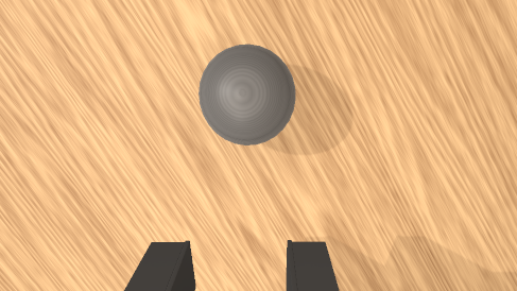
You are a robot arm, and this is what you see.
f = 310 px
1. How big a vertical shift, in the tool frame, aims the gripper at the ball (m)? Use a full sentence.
Looking through the wrist camera, the vertical separation between the gripper's forward line and the ball is 0.053 meters up.
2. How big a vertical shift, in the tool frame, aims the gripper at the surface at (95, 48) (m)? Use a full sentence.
Looking through the wrist camera, the vertical separation between the gripper's forward line and the surface at (95, 48) is 0.067 meters up.
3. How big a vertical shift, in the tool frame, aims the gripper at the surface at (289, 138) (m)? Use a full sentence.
Looking through the wrist camera, the vertical separation between the gripper's forward line and the surface at (289, 138) is 0.027 meters up.
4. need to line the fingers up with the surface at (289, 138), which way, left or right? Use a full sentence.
To line up with the surface at (289, 138), the gripper must shift right.
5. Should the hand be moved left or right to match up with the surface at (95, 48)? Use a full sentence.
To line up with the surface at (95, 48), the gripper must shift left.
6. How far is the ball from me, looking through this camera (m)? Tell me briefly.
The ball is at a depth of 0.111 meters.
